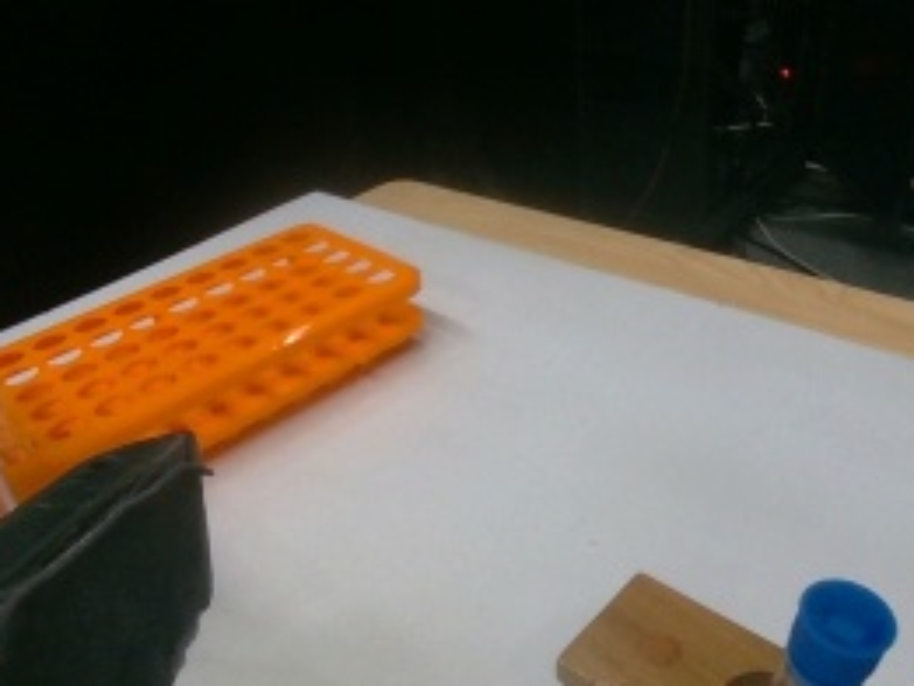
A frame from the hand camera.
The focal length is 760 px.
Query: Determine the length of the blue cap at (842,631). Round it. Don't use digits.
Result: Two centimetres
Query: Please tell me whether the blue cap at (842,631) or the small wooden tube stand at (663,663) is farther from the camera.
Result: The small wooden tube stand
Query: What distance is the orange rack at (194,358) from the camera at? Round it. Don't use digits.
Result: Thirty-eight centimetres
